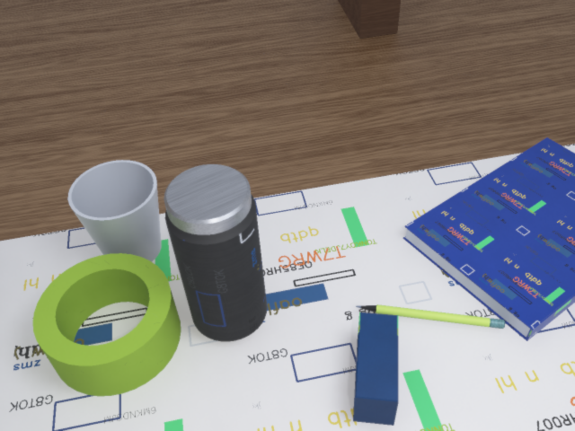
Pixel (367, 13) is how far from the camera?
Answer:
about 199 centimeters
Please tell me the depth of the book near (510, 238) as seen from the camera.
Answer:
about 55 centimeters
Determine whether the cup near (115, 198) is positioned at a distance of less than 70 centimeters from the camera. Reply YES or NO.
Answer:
YES
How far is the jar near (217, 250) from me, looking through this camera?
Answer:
about 42 centimeters
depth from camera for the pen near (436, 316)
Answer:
about 51 centimeters
